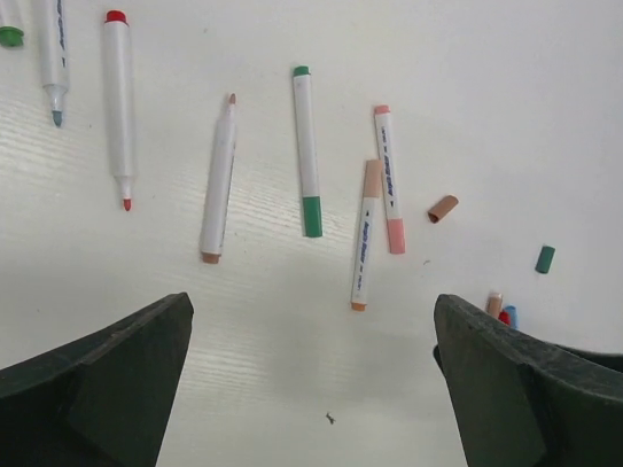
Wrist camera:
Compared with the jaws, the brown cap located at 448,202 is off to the right.
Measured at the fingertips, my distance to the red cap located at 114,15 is 0.216 meters.
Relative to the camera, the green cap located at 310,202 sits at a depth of 0.330 meters.
